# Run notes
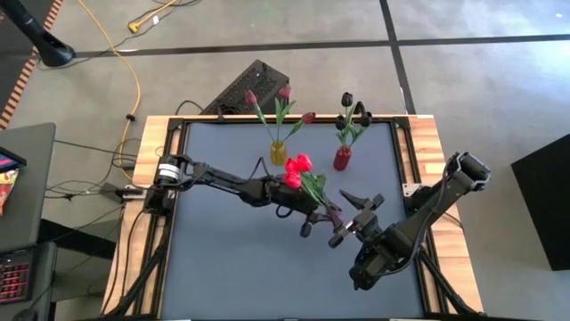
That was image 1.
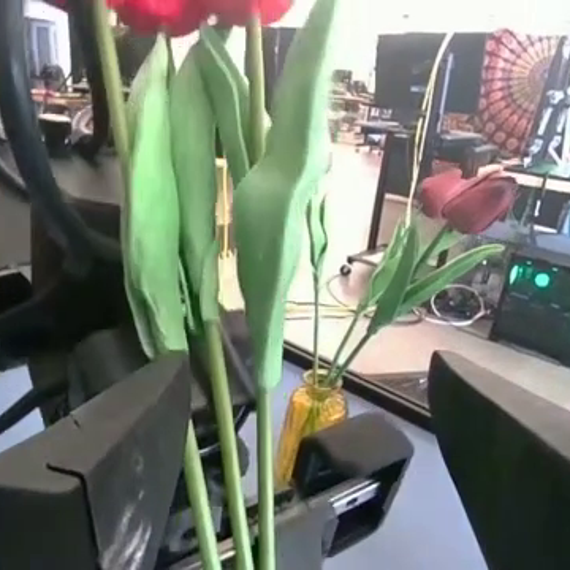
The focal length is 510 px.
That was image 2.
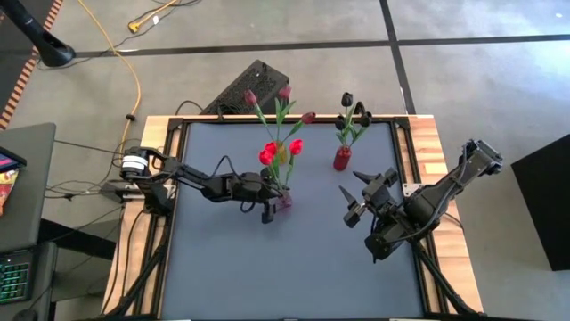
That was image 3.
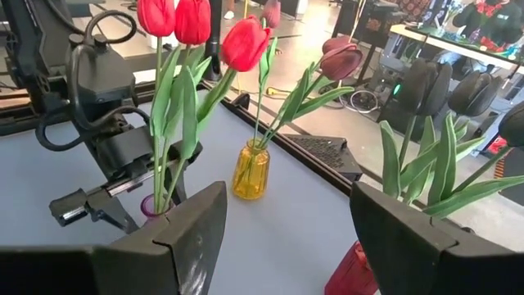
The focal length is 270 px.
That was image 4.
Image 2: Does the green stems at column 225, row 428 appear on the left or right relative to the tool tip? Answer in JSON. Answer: {"estimate": "left"}
